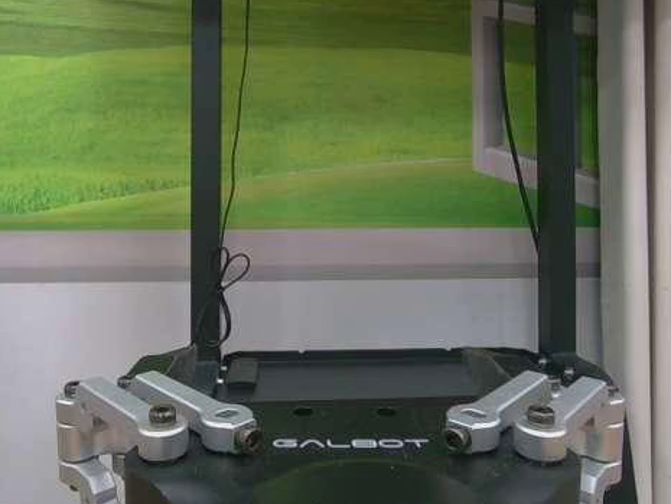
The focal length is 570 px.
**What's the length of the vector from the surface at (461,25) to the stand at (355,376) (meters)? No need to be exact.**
0.61 meters.

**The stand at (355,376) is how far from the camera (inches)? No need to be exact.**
31 inches.

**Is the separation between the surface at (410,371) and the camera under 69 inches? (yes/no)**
Yes.

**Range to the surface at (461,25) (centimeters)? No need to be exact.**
96 centimeters.

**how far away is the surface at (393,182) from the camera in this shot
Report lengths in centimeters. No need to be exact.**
96 centimeters.

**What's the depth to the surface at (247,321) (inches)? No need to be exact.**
37 inches.

